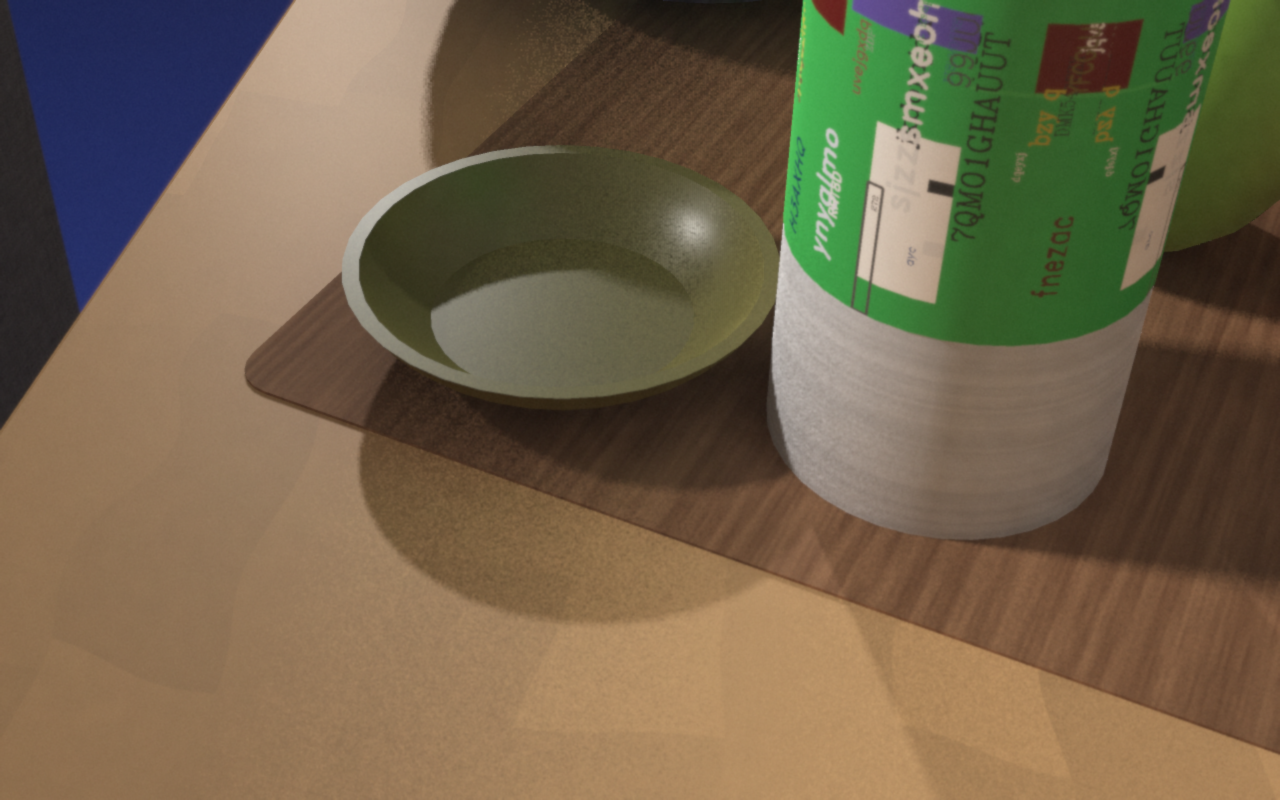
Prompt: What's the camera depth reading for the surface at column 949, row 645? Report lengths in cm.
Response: 26.0 centimeters

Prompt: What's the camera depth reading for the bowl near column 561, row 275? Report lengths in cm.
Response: 32.4 centimeters

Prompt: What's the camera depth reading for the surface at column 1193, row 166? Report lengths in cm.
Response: 30.4 centimeters

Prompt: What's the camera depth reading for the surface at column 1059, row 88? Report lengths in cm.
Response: 22.4 centimeters

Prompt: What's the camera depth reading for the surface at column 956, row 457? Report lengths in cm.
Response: 26.6 centimeters

